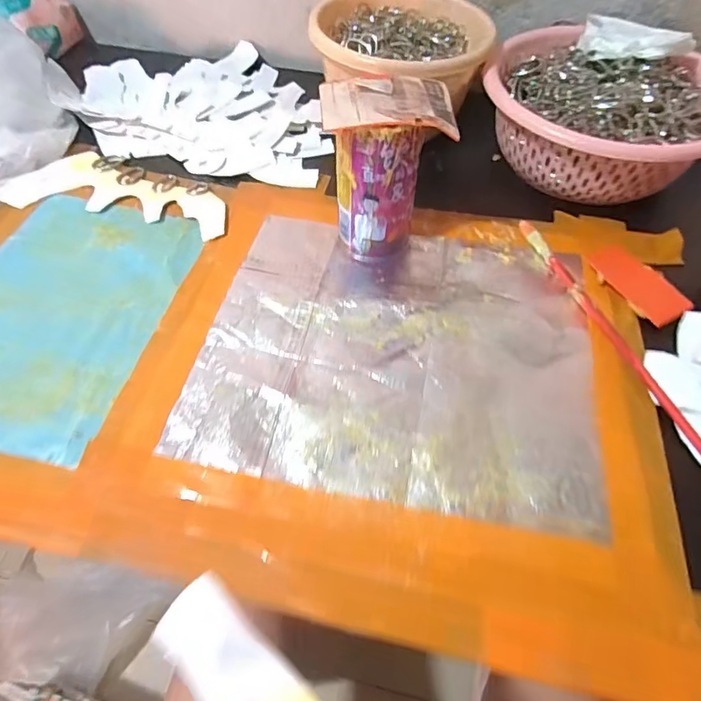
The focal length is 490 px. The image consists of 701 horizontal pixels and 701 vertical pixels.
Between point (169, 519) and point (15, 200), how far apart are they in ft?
1.167

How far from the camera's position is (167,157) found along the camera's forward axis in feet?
1.651

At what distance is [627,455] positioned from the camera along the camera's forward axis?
324mm

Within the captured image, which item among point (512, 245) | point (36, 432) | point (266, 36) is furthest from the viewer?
point (266, 36)

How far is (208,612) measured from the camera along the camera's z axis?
258 mm

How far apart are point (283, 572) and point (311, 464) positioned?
2.56 inches

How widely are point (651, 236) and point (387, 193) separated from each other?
0.254m

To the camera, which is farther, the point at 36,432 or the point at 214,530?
the point at 36,432

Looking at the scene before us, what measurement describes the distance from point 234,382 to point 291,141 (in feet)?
0.965

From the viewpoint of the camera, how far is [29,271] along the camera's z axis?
0.407 meters

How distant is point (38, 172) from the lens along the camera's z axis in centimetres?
48.2

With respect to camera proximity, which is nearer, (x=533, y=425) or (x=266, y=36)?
(x=533, y=425)

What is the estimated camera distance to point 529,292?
40.0 centimetres

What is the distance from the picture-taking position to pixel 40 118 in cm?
49.8

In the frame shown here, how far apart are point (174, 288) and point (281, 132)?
219 millimetres

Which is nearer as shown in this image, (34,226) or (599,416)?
(599,416)

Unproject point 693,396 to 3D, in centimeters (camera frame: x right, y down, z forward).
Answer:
(24.0, 3.2, 34.3)

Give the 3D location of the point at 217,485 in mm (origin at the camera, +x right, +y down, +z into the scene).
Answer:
(-83, 84, 305)

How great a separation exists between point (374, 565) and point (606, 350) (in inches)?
9.19

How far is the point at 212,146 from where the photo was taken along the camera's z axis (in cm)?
49.9

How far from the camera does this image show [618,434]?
1.088ft

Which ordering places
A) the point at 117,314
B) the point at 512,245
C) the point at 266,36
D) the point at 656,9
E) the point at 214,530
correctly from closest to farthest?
the point at 214,530 < the point at 117,314 < the point at 512,245 < the point at 656,9 < the point at 266,36

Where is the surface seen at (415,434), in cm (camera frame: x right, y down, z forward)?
(4.3, 5.6, 32.5)
